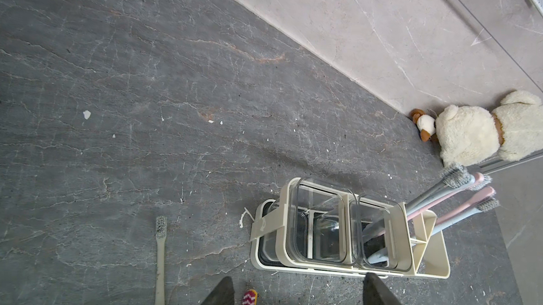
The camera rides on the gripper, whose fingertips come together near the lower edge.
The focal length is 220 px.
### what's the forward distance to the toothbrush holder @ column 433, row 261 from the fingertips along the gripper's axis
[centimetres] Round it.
15 centimetres from the fingertips.

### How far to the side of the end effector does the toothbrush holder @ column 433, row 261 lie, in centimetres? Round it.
Estimate: 18 centimetres right.

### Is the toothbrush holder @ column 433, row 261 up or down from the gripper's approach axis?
Go down.

